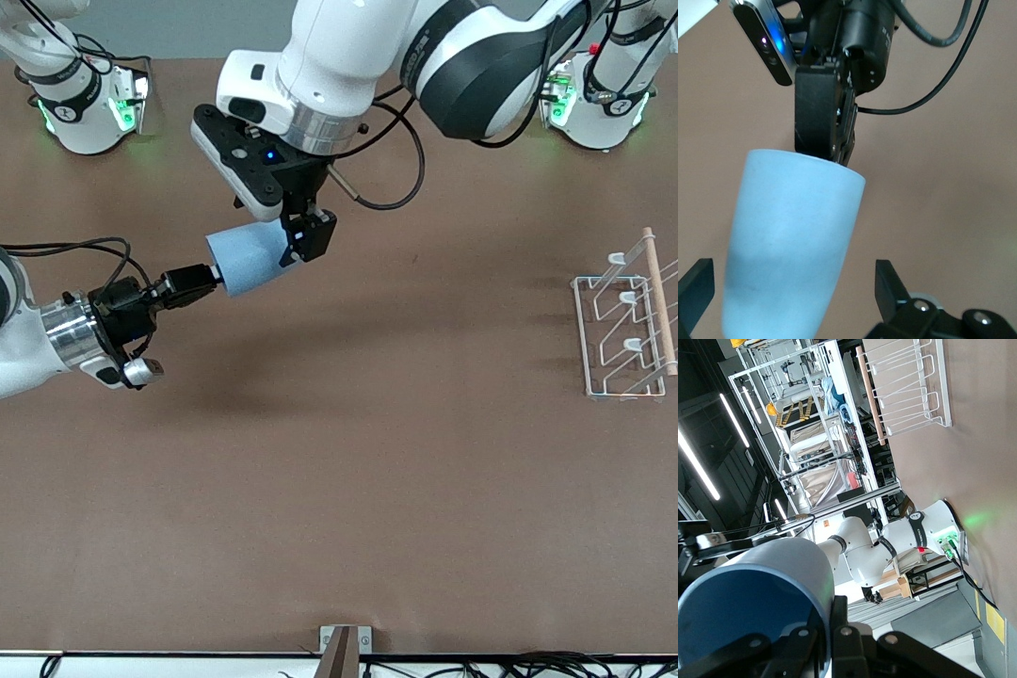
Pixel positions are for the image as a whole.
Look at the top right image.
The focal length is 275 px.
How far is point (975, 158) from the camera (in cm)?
63.1
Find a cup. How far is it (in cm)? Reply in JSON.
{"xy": [788, 240], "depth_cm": 15.0}
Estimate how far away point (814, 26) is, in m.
0.21
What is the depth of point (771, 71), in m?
0.27
